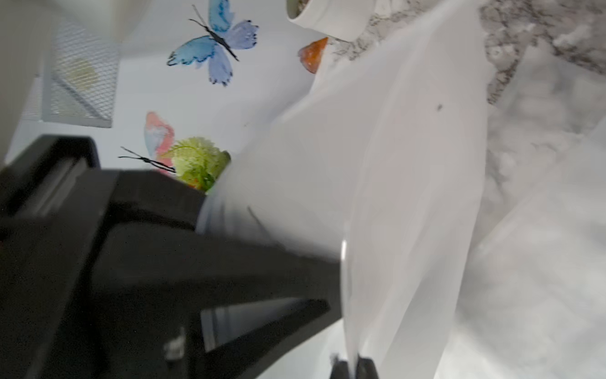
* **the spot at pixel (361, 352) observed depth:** 0.091 metres.
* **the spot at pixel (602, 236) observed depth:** 0.165 metres.
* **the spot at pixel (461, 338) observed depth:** 0.233 metres.
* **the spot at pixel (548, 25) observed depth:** 0.210 metres.
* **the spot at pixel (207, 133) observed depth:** 0.554 metres.
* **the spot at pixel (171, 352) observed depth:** 0.083 metres.
